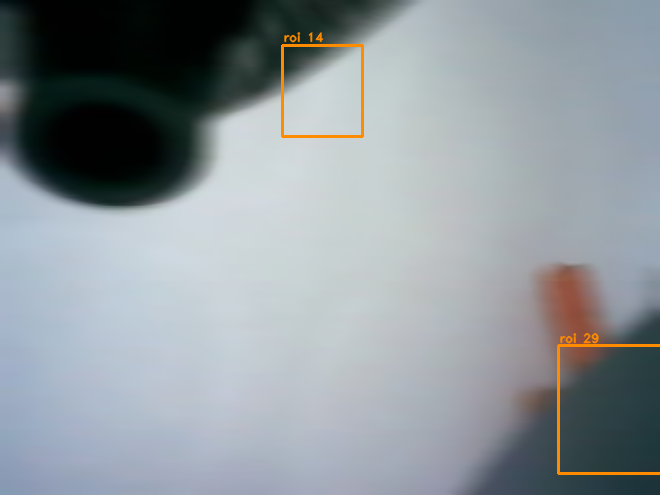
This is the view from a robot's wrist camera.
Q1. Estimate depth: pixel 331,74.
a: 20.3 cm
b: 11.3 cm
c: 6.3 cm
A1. a

